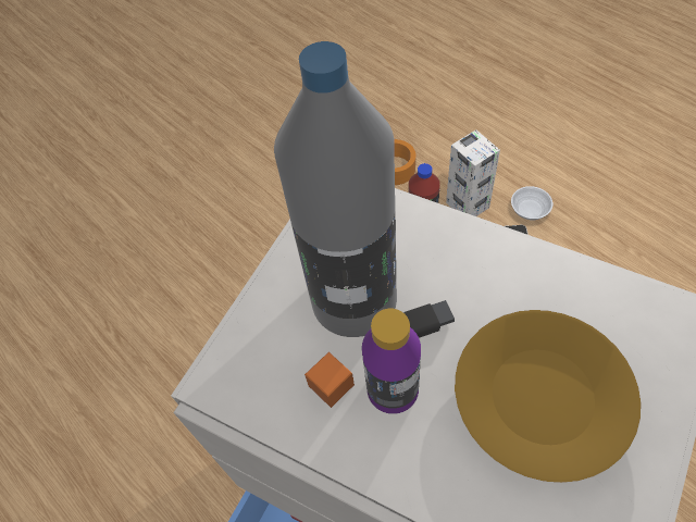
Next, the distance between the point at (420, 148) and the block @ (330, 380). About 1.07 metres, straight-line.
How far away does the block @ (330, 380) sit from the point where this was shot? 0.59 metres, roughly.
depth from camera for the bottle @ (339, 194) Roughly 0.45 metres.
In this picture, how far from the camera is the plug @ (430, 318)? 0.63 metres or so.
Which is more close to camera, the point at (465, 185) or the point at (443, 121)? The point at (465, 185), by the look of it.
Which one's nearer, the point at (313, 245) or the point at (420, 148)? It's the point at (313, 245).
